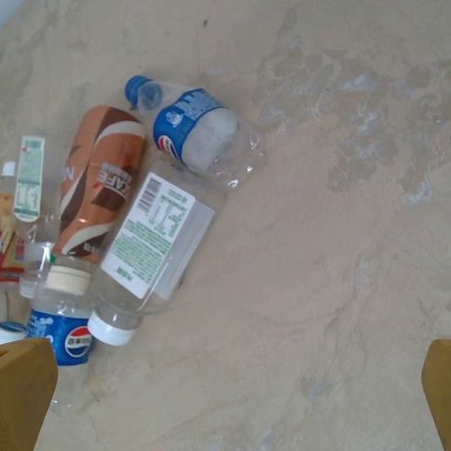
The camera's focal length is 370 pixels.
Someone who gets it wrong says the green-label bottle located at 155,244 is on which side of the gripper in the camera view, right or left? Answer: right
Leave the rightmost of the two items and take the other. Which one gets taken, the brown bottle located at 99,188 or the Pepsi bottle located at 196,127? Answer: the brown bottle
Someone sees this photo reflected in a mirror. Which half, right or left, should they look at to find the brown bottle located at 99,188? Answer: right
